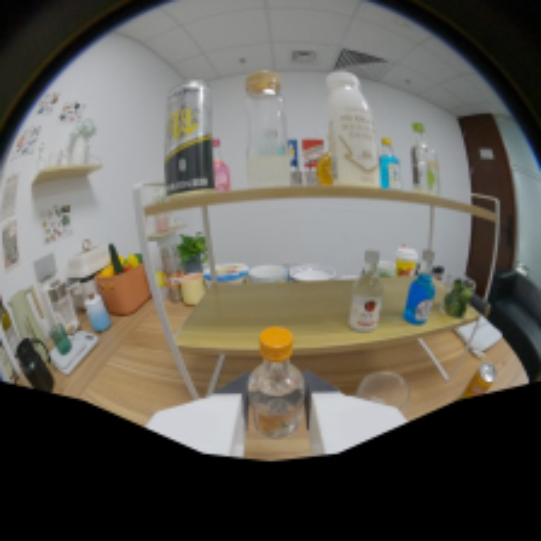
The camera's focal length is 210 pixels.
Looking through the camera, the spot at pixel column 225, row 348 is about 0.231 metres away.
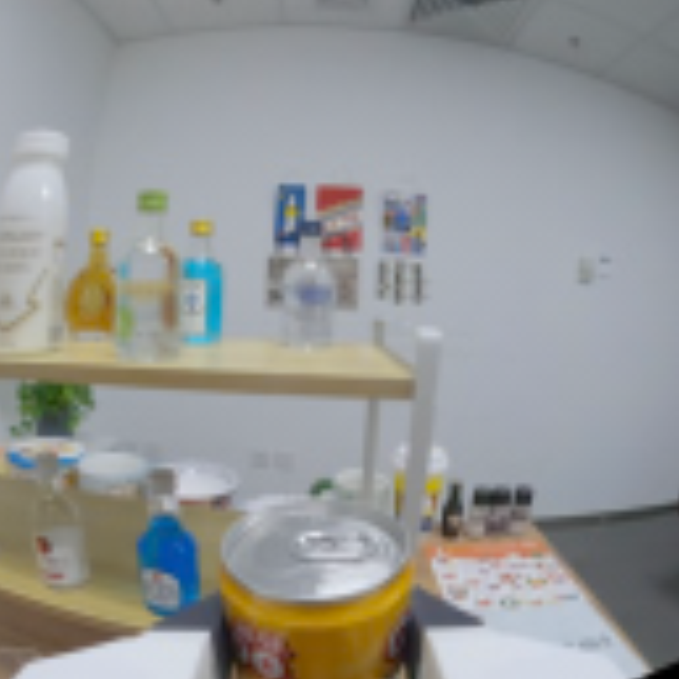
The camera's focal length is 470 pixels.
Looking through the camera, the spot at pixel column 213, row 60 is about 1.959 metres away.
